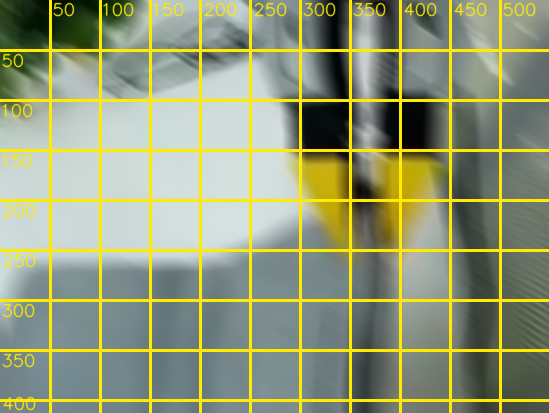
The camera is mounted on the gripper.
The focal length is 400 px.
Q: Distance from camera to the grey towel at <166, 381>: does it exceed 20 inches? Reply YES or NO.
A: NO
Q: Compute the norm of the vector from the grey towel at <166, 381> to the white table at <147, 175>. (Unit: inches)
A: 9.2
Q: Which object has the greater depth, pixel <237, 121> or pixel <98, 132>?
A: pixel <98, 132>
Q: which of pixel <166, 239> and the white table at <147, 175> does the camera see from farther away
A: white table at <147, 175>
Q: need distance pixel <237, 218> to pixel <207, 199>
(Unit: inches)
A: 1.6
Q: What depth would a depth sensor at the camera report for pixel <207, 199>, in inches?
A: 13.9
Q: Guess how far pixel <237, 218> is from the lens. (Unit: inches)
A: 12.9
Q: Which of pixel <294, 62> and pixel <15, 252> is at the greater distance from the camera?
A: pixel <15, 252>
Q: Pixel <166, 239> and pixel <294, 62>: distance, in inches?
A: 8.7
